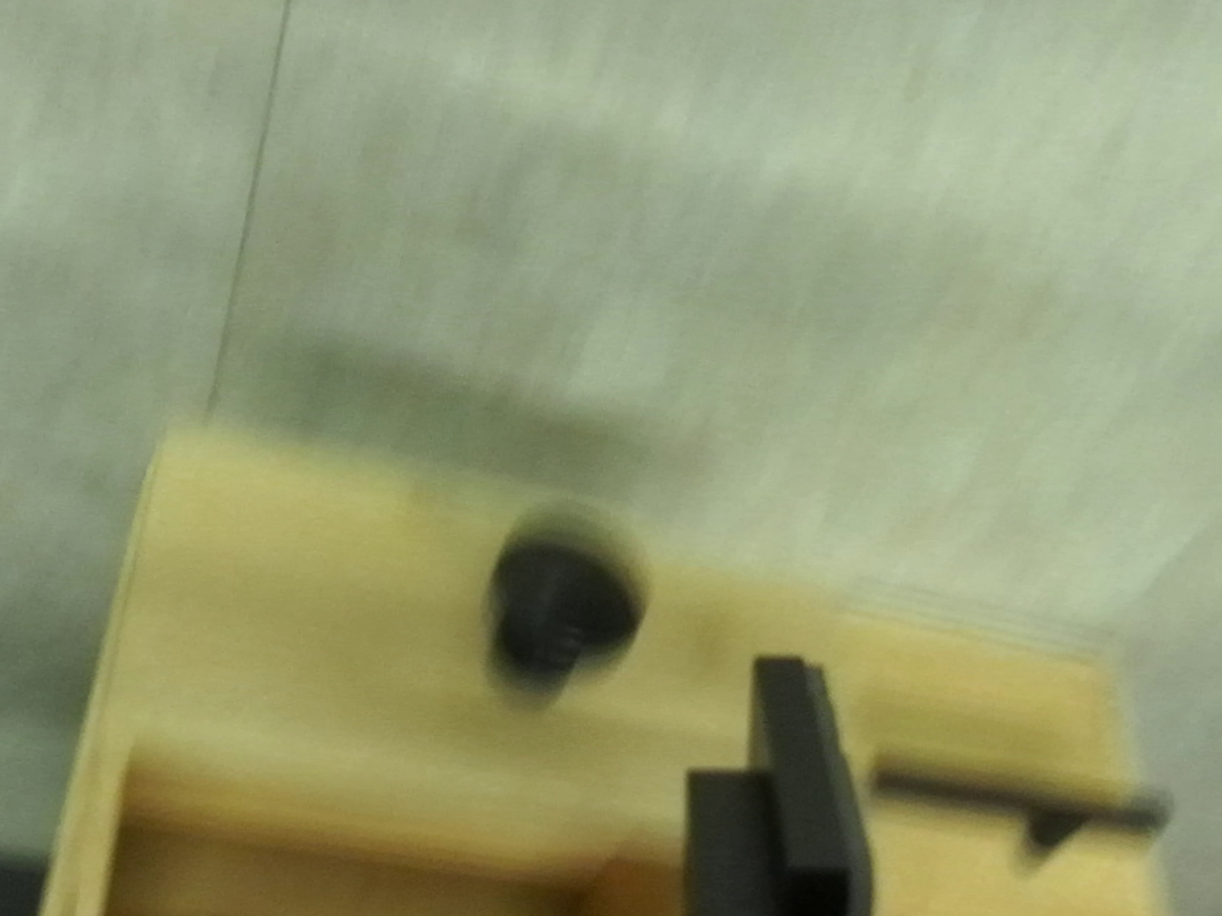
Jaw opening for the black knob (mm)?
32 mm
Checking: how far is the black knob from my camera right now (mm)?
272 mm
